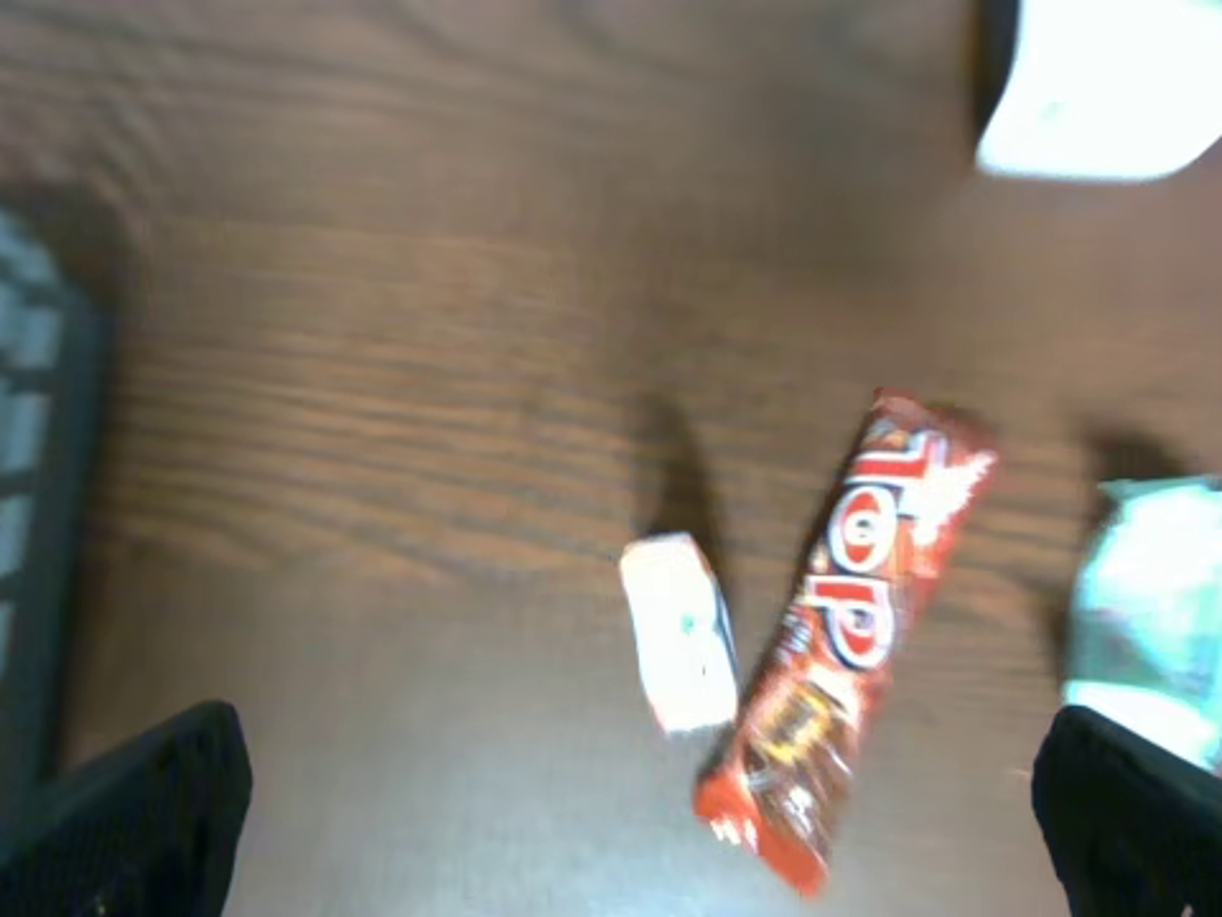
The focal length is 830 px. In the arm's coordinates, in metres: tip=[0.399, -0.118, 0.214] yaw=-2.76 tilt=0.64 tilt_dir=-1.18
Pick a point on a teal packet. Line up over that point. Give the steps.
Teal packet: pixel (1179, 584)
Going straight down, the gripper lands at: (634, 669)
Gap right in the image ≈ 0.180 m
Gap up in the image ≈ 0.026 m
Image right, in the arm's axes = (cos(yaw), sin(yaw)) = (cos(-2.76), sin(-2.76)) = (-0.928, -0.372)
Image up, in the arm's axes = (-sin(yaw), cos(yaw)) = (0.372, -0.928)
Move = gap right × image right + gap up × image up = 0.180 × (-0.928, -0.372) + 0.026 × (0.372, -0.928) = (-0.157, -0.091) m
Target = tip + move = (0.399, -0.118) + (-0.157, -0.091) = (0.242, -0.209) m
Distance to move = √((-0.157)² + (-0.091)²) = 0.181 m
Lined up already (within 0.02 m)? 0.181 ≥ 0.02, so no
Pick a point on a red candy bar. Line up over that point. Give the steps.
Red candy bar: pixel (772, 790)
Going straight down, the gripper lands at: (634, 669)
Gap right in the image ≈ 0.047 m
Gap up in the image ≈ -0.044 m
Image right, in the arm's axes = (cos(yaw), sin(yaw)) = (cos(-2.76), sin(-2.76)) = (-0.928, -0.372)
Image up, in the arm's axes = (-sin(yaw), cos(yaw)) = (0.372, -0.928)
Move = gap right × image right + gap up × image up = 0.047 × (-0.928, -0.372) + (-0.044) × (0.372, -0.928) = (-0.060, 0.023) m
Target = tip + move = (0.399, -0.118) + (-0.060, 0.023) = (0.339, -0.095) m
Distance to move = √((-0.060)² + 0.023²) = 0.064 m
Lined up already (within 0.02 m)? 0.064 ≥ 0.02, so no
